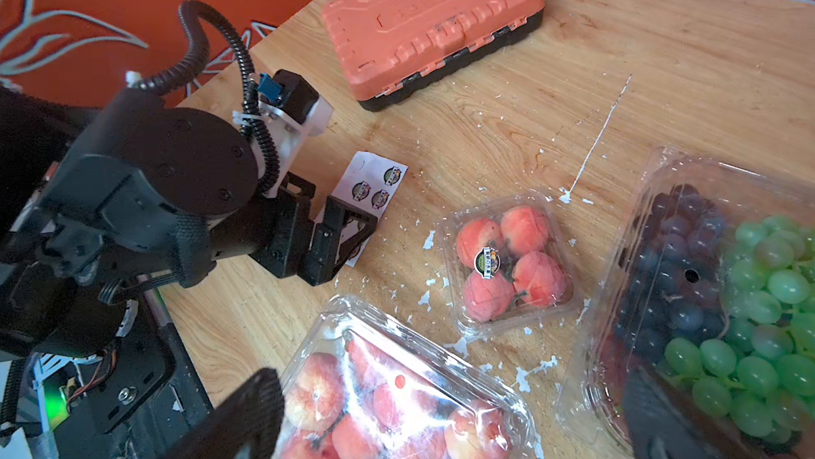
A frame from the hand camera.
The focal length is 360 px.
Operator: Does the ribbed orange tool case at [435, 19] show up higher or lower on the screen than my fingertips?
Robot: Higher.
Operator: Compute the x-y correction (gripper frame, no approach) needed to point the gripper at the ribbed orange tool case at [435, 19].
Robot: Left 2.8 cm, up 5.8 cm.
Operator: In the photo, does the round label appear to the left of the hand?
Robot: Nope.
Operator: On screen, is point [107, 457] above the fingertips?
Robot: Nope.
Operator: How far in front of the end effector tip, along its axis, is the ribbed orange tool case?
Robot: 42.1 cm.
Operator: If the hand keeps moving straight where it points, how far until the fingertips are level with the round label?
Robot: 17.4 cm.
